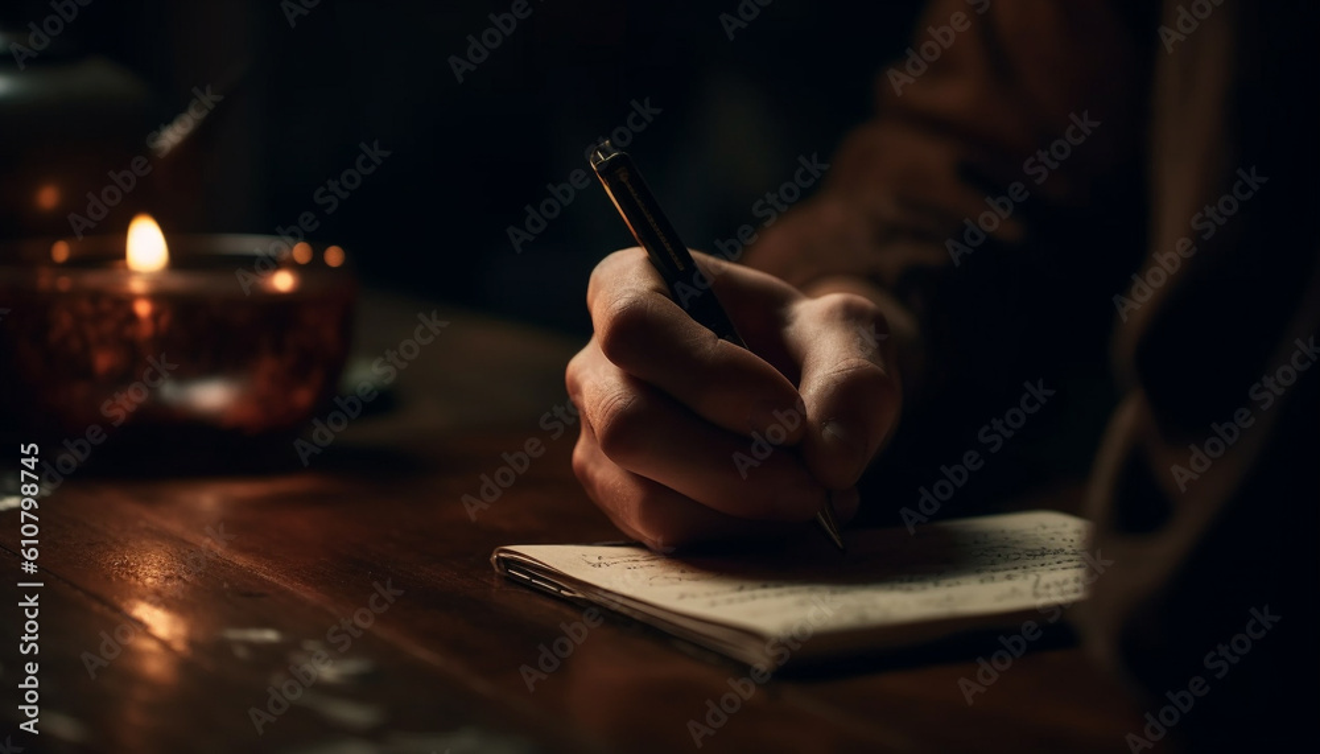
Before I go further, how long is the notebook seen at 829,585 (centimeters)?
14.9 centimeters or so.

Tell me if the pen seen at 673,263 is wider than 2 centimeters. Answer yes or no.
no

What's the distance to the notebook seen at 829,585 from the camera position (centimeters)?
47.7 centimeters.

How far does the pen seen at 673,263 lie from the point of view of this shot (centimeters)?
It's 53.4 centimeters away.

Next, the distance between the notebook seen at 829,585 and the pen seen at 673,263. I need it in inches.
Looks like 4.3 inches.

